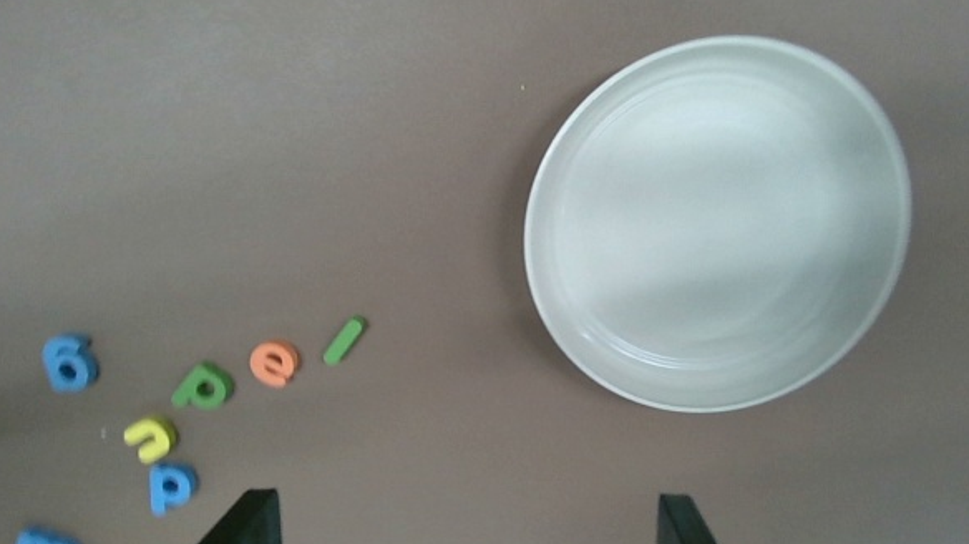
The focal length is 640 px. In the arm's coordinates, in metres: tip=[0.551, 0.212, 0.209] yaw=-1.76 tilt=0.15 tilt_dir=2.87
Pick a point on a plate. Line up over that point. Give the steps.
Plate: pixel (717, 229)
Going straight down, the gripper lands at: (498, 283)
Gap right in the image ≈ 0.121 m
Gap up in the image ≈ 0.031 m
Image right, in the arm's axes = (cos(yaw), sin(yaw)) = (cos(-1.76), sin(-1.76)) = (-0.188, -0.982)
Image up, in the arm's axes = (-sin(yaw), cos(yaw)) = (0.982, -0.188)
Move = gap right × image right + gap up × image up = 0.121 × (-0.188, -0.982) + 0.031 × (0.982, -0.188) = (0.008, -0.125) m
Target = tip + move = (0.551, 0.212) + (0.008, -0.125) = (0.559, 0.087) m
Distance to move = √(0.008² + (-0.125)²) = 0.125 m
Lined up before the move (within 0.02 m)? 0.125 ≥ 0.02, so no
